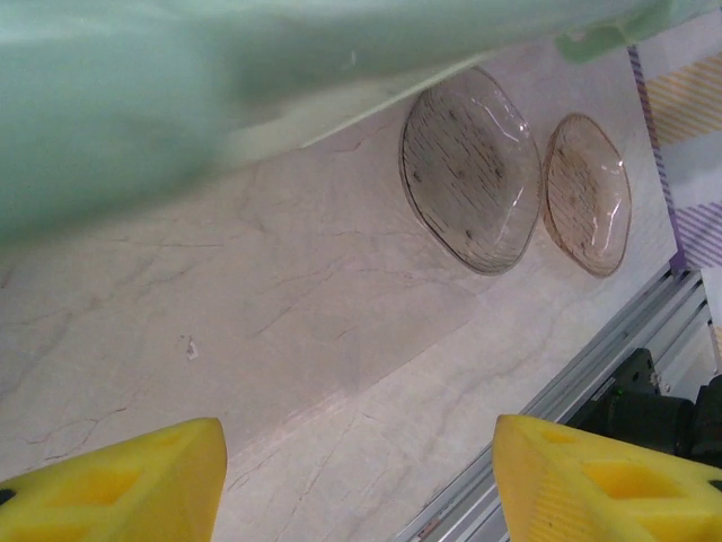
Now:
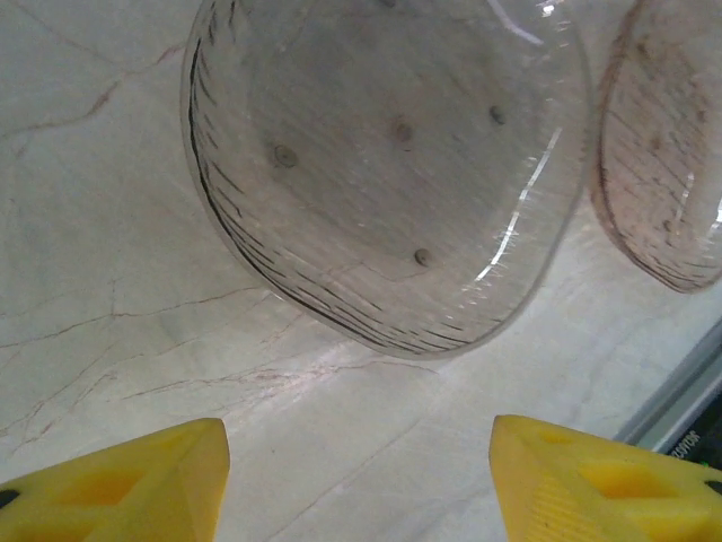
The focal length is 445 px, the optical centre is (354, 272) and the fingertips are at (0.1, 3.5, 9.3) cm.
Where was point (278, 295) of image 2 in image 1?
[413, 238]
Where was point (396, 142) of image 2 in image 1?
[458, 178]
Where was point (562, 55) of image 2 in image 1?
[526, 148]
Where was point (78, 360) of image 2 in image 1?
[342, 248]
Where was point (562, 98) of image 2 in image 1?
[527, 168]
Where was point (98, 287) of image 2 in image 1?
[352, 218]
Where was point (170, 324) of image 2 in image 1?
[374, 241]
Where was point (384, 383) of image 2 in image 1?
[454, 294]
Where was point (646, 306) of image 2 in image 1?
[577, 290]
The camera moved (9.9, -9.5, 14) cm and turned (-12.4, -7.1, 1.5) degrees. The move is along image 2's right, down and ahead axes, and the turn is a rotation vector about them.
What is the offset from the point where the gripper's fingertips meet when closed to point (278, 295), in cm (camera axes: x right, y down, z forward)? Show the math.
Match in image 1: (413, 238)
Lens distortion: small
Corrected for the turn = (413, 238) rotated by (12.4, 7.1, -1.5) degrees = (472, 133)
Shift in x = 472 - 278 = 194 px
Pixels from centre = 472 - 354 = 118 px
Depth = (focal length × move right - pixels from centre × move ahead) / shift = (445 × 9.9 - 118 × 14) / 194 = (4405.5 - 1652) / 194 = 2753.5 / 194 = 14.2 cm
Right of the camera = (x - centre x) × depth / focal length = (278 - 354) × 14.2 / 445 = -2.4 cm
Down from the camera = (y - centre y) × depth / focal length = (295 - 272) × 14.2 / 445 = 0.7 cm
From the fingertips = (right, down, depth) - fingertips = (-2.4, 0.7, 14.2) - (0.1, 3.5, 9.3) = (-2.5, -2.8, 4.9) cm
Between the fingers? no
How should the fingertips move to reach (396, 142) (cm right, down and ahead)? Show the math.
Match in image 1: (458, 178)
Lens distortion: small
Corrected for the turn = (458, 178) rotated by (12.4, 7.1, -1.5) degrees = (525, 61)
Shift in x = 525 - 396 = 129 px
Pixels from centre = 525 - 354 = 171 px
Depth = (focal length × move right - pixels from centre × move ahead) / shift = (445 × 9.9 - 171 × 14) / 129 = (4405.5 - 2394) / 129 = 2011.5 / 129 = 15.6 cm
Right of the camera = (x - centre x) × depth / focal length = (396 - 354) × 15.6 / 445 = 1.5 cm
Down from the camera = (y - centre y) × depth / focal length = (142 - 272) × 15.6 / 445 = -4.6 cm
From the fingertips = (right, down, depth) - fingertips = (1.5, -4.6, 15.6) - (0.1, 3.5, 9.3) = (1.4, -8.1, 6.3) cm
Between the fingers? no
